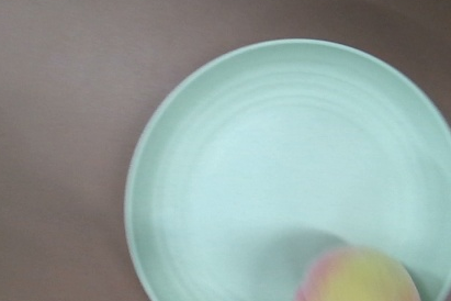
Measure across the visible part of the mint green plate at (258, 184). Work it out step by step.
Real size ≈ 23.0 cm
Opposite edges: (142, 283), (449, 127)
Size in pixels = √((449 - 142)² + (283 - 127)²) = 344 px
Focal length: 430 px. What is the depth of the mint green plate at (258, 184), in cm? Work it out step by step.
Distance = focal length × real size / size in pixels = 430 × 23.0 / 344 = 28.8 cm
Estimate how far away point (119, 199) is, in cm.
31.0
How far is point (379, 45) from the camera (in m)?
0.301
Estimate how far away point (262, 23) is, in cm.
30.2
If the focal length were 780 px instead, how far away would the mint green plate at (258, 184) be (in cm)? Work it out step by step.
Distance = focal length × real size / size in pixels = 780 × 23.0 / 344 = 52.2 cm
